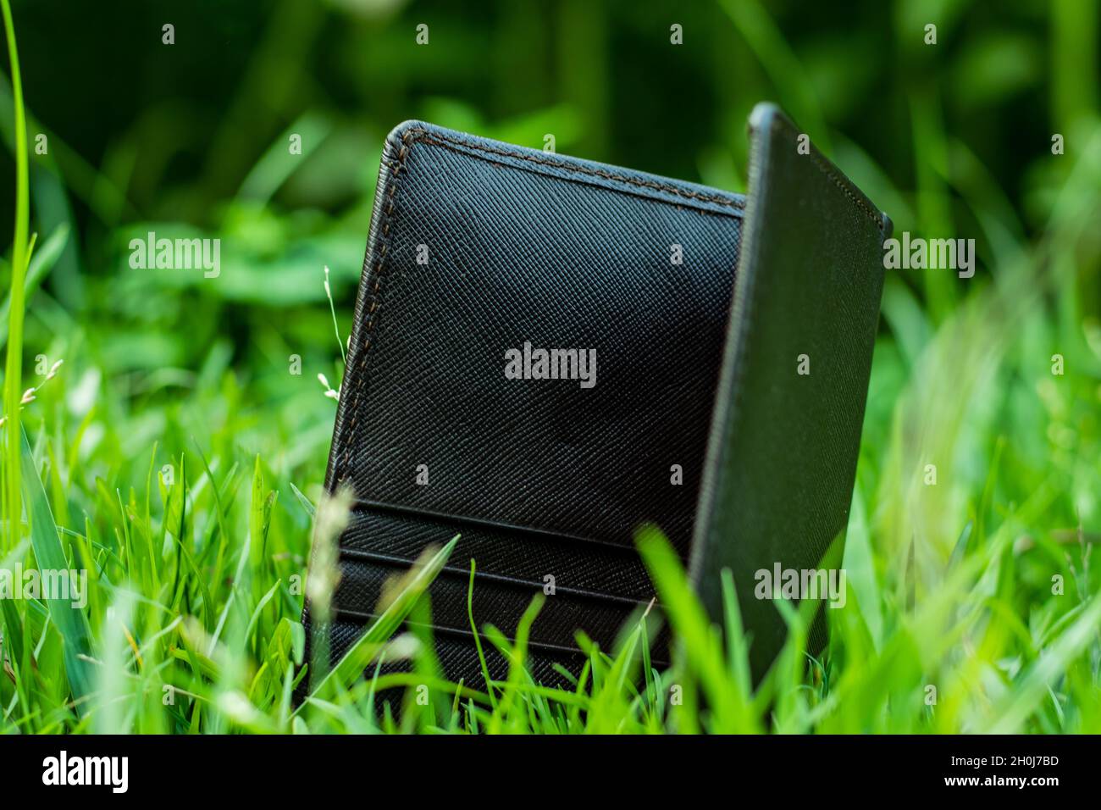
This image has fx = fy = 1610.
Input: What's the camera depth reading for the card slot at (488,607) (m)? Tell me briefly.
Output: Depth: 0.291 metres.
